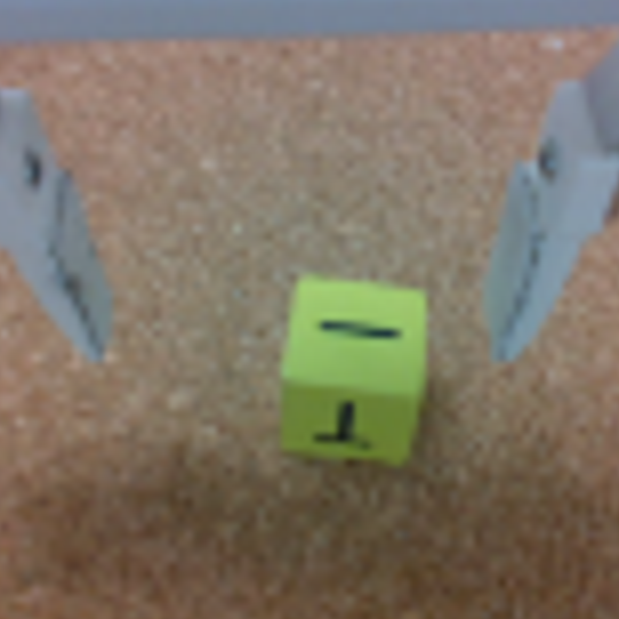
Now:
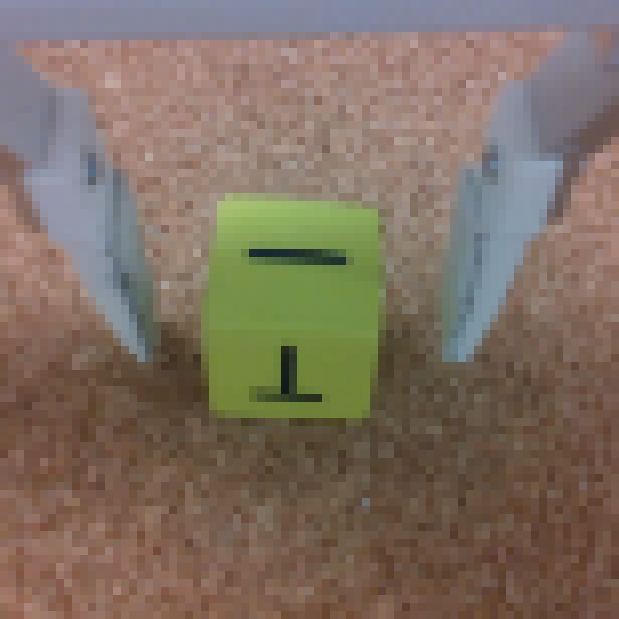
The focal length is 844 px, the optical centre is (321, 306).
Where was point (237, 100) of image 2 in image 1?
[311, 183]
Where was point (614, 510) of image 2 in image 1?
[608, 553]
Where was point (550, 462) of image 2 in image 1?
[557, 509]
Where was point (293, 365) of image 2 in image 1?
[350, 418]
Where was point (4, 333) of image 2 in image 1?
[116, 374]
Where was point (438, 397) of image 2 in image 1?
[466, 449]
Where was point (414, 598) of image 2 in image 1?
[436, 614]
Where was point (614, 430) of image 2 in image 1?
[614, 486]
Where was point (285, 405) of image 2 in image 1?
[340, 448]
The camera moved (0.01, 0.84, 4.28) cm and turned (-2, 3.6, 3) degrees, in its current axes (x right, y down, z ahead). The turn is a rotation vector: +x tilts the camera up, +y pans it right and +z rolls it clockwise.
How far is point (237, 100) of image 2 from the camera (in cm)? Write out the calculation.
In image 1: (311, 183)
Lens distortion: small
Corrected for the turn = (311, 183) rotated by (2, -3.6, -3) degrees = (250, 154)
Shift in y = 154 - 100 = 54 px
Pixels from centre = 154 - 306 = -152 px
Depth = (focal length × move down - pixels from centre × move ahead) / shift = (844 × 0.84 - (-152) × 4.28) / 54 = (708.96 - (-650.56)) / 54 = 1359.52 / 54 = 25.2 cm
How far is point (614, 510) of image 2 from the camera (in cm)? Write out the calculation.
In image 1: (608, 553)
Lens distortion: small
Corrected for the turn = (608, 553) rotated by (2, -3.6, -3) degrees = (559, 503)
Shift in x = 559 - 614 = -55 px
Pixels from centre = 559 - 321 = 238 px
Depth = (focal length × move right - pixels from centre × move ahead) / shift = (844 × 0.01 - 238 × 4.28) / (-55) = (8.44 - 1018.64) / (-55) = -1010.2 / (-55) = 18.4 cm
